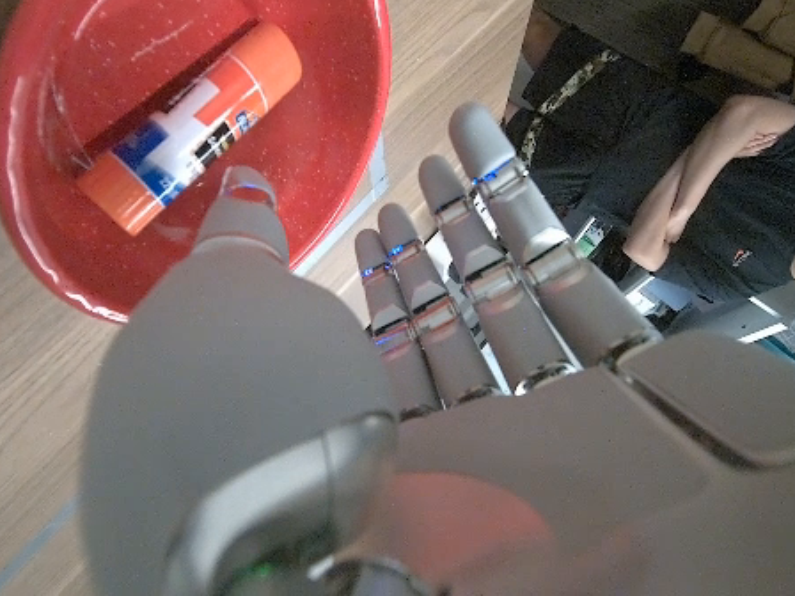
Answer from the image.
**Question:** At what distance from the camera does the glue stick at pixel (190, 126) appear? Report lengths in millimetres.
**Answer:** About 161 millimetres

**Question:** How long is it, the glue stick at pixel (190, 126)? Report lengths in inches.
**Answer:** About 4.1 inches

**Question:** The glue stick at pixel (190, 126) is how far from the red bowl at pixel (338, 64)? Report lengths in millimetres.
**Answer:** About 78 millimetres

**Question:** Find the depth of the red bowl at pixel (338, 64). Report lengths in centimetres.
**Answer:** About 19.4 centimetres

